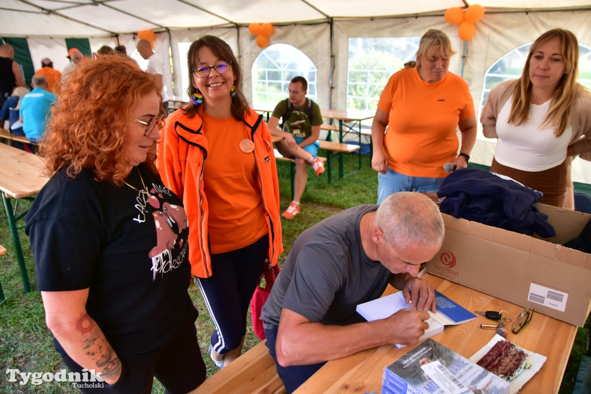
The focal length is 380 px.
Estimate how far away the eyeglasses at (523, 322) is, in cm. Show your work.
Edge pixels: (531, 309), (513, 333)
True span: about 11.0 cm
Span in the image = sqrt((531 - 513)^2 + (333 - 309)^2) = 30 px
Depth = focal length * true span / span in the image = 380 * 11.0 / 30 = 139.3 cm
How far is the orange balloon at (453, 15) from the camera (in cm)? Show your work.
Edge pixels: (444, 16), (464, 16)
True span: about 29.1 cm
Span in the image = 464 - 444 = 20 px
Depth = focal length * true span / span in the image = 380 * 29.1 / 20 = 552.9 cm
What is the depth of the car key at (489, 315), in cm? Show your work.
Edge pixels: (475, 312), (501, 316)
True span: about 10.1 cm
Span in the image = sqrt((501 - 475)^2 + (316 - 312)^2) = 26 px
Depth = focal length * true span / span in the image = 380 * 10.1 / 26 = 147.6 cm
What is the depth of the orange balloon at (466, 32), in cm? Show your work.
Edge pixels: (465, 20), (465, 40)
True span: about 29.2 cm
Span in the image = 40 - 20 = 20 px
Depth = focal length * true span / span in the image = 380 * 29.2 / 20 = 554.8 cm
